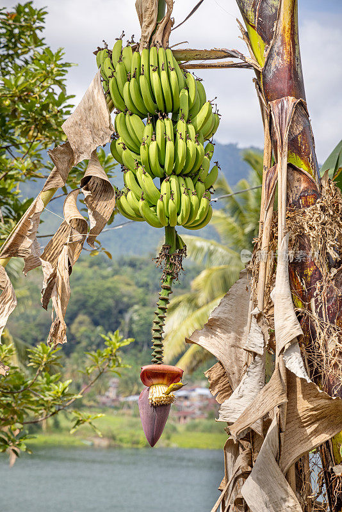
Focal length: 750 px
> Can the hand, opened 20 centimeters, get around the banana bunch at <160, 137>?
no
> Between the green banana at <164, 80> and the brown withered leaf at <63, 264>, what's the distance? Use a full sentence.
A straight line from the green banana at <164, 80> to the brown withered leaf at <63, 264> would be 63 centimeters long.
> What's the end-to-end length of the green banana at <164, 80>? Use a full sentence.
At full length, the green banana at <164, 80> measures close to 19 centimeters.
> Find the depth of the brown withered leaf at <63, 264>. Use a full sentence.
Along the camera's viewing axis, the brown withered leaf at <63, 264> is 221 centimeters out.
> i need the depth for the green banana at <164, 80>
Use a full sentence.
The depth of the green banana at <164, 80> is 224 centimeters.
